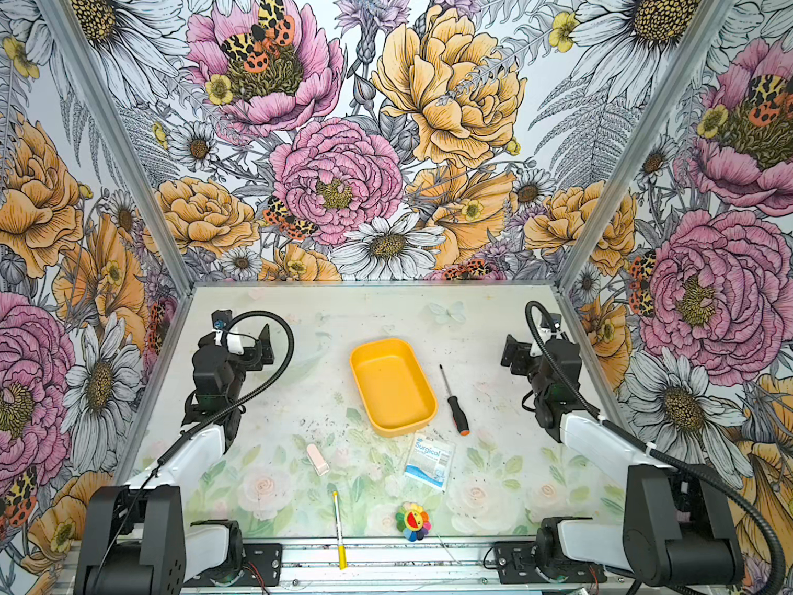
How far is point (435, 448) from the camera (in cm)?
89.5
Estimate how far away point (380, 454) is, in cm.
89.6
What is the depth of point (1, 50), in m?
0.627
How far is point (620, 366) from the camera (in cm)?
101.9
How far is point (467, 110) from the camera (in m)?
0.890
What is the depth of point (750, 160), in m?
0.683
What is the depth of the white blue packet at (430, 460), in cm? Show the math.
Actual size ≈ 10.4 cm
Edges: (424, 483), (435, 437)
Apparent size = √((435 − 424)² + (483 − 437)²) = 47 px
Focal length ≈ 400 px
Depth = focal length × actual size ÷ apparent size = 400 × 10.4 ÷ 47 = 88.5 cm
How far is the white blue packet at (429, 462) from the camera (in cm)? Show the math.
Actual size ≈ 9.8 cm
Edges: (407, 456), (451, 468)
Apparent size = √((451 − 407)² + (468 − 456)²) = 46 px
Depth = focal length × actual size ÷ apparent size = 400 × 9.8 ÷ 46 = 85.2 cm
